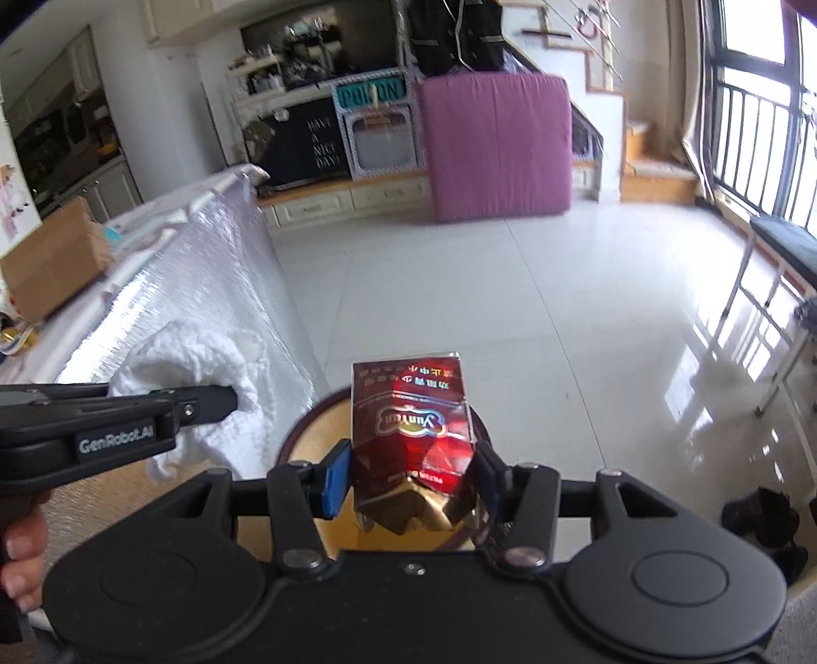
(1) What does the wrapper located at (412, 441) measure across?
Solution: Width-wise, the wrapper located at (412, 441) comes in at 1.6 in.
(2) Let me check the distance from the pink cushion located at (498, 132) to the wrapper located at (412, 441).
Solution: The vector from the pink cushion located at (498, 132) to the wrapper located at (412, 441) has a length of 71.5 in.
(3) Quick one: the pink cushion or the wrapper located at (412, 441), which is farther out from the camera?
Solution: Of the wrapper located at (412, 441) and the pink cushion, the one sitting further away is the pink cushion.
